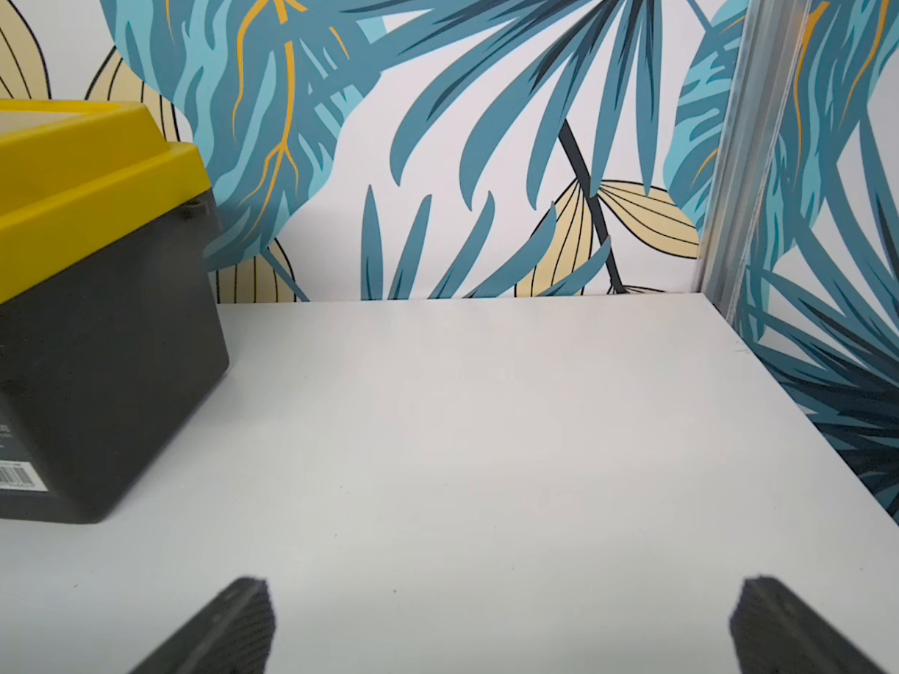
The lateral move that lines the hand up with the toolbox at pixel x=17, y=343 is 0.204 metres to the left.
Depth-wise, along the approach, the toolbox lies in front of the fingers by 0.116 metres.
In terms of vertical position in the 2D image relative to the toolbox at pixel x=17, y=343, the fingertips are further down.
